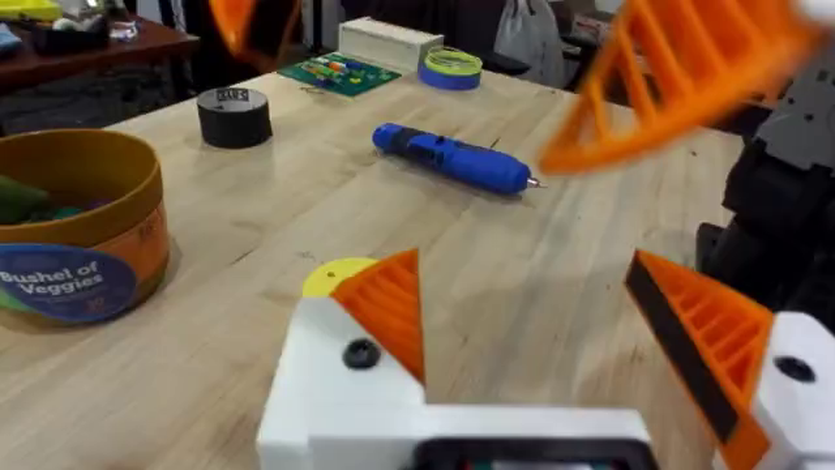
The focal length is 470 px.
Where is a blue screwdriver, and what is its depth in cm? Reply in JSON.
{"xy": [453, 156], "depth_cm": 57.2}
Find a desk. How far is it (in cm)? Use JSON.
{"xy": [522, 280], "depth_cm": 45.0}
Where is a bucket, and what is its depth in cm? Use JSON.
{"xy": [75, 229], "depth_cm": 29.5}
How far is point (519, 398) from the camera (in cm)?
34.1
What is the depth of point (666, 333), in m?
0.17
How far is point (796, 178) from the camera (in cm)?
36.3
